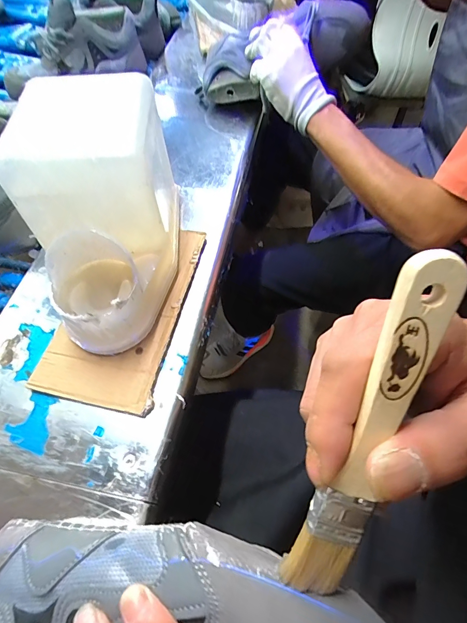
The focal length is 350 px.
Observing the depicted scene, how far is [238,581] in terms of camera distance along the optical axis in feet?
0.545

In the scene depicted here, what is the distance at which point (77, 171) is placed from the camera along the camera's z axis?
306mm

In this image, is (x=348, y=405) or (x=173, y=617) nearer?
(x=348, y=405)

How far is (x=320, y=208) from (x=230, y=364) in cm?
52.5

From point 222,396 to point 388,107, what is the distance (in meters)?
1.190

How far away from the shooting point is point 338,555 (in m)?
0.155

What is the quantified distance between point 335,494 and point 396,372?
61 millimetres

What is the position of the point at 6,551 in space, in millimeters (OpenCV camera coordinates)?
(-148, 157, 225)

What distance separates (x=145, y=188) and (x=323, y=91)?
38.1cm

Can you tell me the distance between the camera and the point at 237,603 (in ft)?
0.529

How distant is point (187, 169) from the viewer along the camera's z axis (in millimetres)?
538

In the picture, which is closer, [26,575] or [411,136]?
[26,575]

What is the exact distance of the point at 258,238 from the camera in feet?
4.805

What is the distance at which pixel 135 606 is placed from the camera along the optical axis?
163mm

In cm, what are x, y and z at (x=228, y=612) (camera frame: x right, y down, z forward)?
(-0.2, 14.2, 16.0)

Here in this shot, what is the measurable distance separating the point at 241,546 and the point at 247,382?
3.028 feet

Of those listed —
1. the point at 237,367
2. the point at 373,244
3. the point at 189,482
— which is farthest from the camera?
the point at 237,367

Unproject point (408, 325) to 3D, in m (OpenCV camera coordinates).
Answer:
(0.063, 0.005, 0.124)

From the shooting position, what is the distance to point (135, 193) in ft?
1.076

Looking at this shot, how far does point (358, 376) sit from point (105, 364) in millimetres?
297

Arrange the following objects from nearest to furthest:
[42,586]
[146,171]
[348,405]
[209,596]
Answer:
[348,405] → [209,596] → [42,586] → [146,171]

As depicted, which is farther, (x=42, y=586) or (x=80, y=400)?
(x=80, y=400)

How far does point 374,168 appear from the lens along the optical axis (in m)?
0.482
